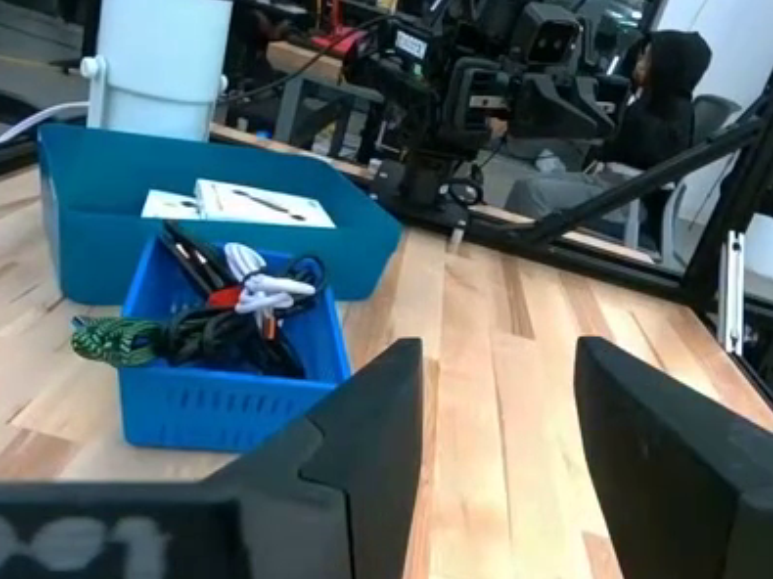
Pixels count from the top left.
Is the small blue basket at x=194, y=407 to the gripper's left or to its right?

Going by the photo, left.

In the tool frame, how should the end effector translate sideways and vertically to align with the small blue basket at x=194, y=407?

Go 13.3 centimeters left and 11.7 centimeters down.

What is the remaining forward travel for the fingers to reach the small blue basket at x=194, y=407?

16.4 centimeters more.

